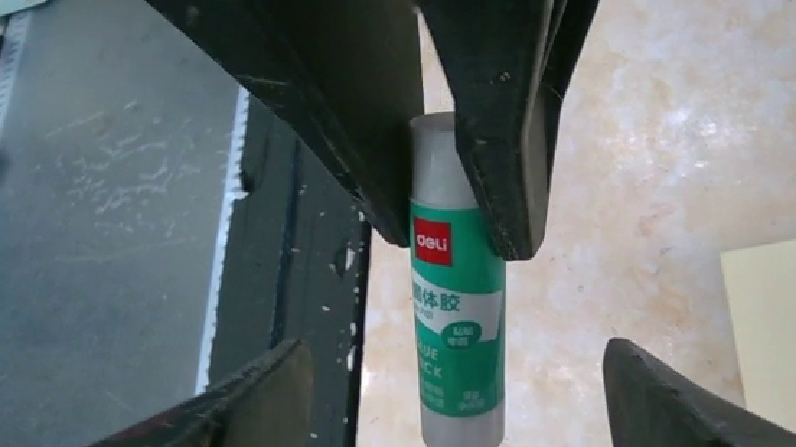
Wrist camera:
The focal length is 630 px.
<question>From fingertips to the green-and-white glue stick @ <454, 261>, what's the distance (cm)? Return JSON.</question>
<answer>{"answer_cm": 3.8}</answer>
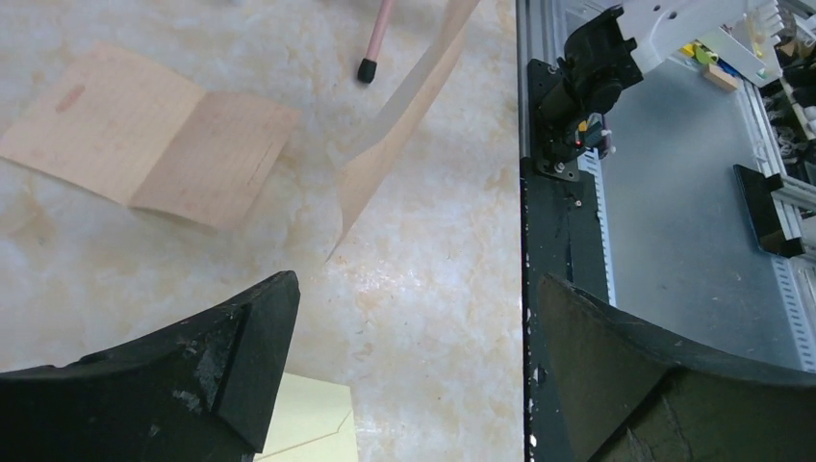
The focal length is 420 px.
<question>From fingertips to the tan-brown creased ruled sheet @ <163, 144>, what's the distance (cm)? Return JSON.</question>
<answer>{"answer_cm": 33.7}</answer>
